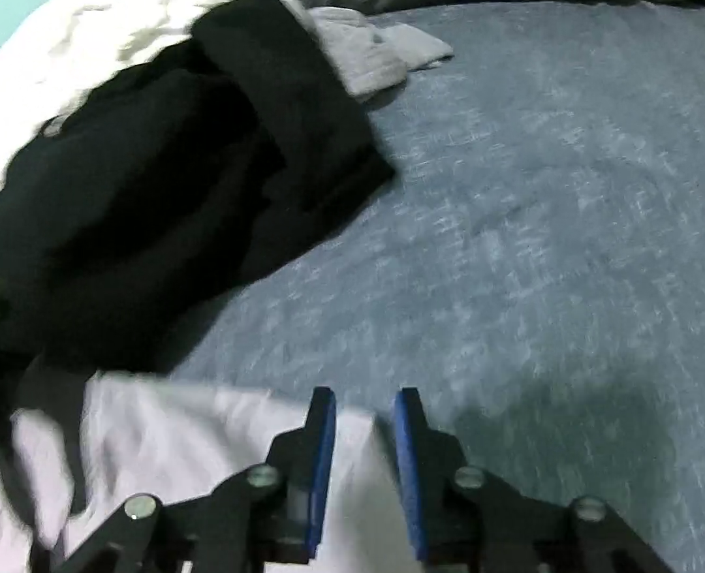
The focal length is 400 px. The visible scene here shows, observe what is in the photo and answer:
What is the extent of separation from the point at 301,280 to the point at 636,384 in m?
0.196

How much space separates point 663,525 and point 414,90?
0.363 m

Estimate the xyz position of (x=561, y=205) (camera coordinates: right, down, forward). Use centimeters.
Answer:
(13.0, -5.1, 22.4)

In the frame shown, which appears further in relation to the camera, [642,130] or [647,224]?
[642,130]

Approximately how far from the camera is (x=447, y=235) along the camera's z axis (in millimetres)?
233

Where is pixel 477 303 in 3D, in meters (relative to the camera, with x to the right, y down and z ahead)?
(0.066, 0.009, 0.205)

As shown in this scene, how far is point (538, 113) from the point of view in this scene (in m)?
0.274

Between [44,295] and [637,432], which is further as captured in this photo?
[44,295]

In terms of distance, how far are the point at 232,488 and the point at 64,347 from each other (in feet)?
0.616

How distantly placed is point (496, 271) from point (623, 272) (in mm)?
77

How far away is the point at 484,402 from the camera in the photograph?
17.6 centimetres

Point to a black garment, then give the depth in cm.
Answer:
[156, 176], 20.1 cm

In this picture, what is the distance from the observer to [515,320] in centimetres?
19.4

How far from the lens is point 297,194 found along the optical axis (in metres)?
0.237

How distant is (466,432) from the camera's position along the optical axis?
17.0 cm

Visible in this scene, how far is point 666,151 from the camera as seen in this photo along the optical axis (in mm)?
222

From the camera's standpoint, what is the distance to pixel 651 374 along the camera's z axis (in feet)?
0.513

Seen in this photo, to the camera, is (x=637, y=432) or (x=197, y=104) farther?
(x=197, y=104)
